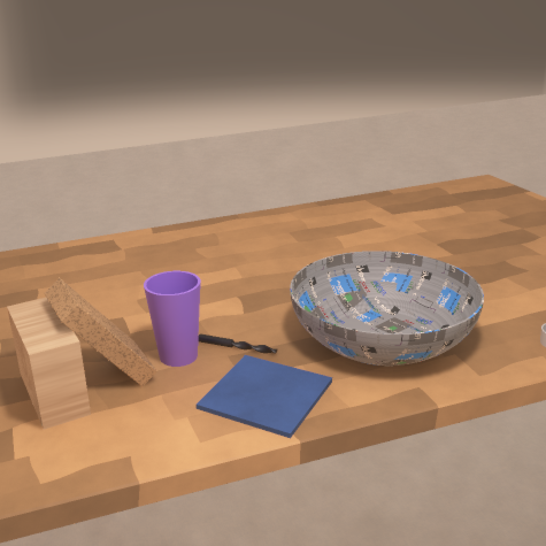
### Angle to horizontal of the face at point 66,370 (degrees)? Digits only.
90

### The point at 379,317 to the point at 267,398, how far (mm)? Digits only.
231

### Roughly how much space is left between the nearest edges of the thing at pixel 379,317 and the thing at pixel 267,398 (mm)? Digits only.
30

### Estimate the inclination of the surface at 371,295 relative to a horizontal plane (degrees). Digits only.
42

